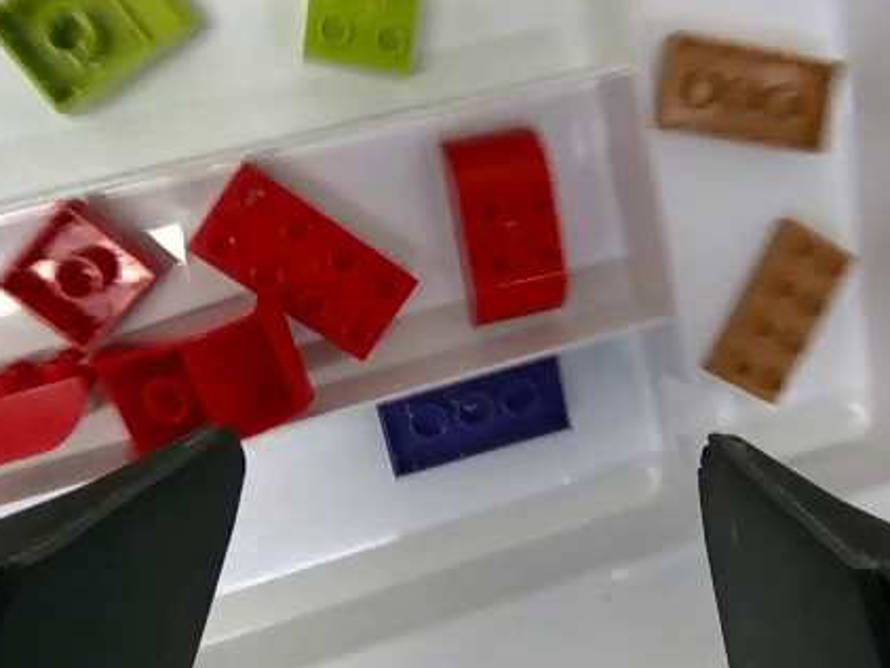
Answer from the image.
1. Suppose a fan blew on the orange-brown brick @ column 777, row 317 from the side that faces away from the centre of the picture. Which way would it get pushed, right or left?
left
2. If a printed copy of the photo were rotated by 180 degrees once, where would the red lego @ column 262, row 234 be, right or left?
right
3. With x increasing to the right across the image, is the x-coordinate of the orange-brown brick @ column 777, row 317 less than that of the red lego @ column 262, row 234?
no
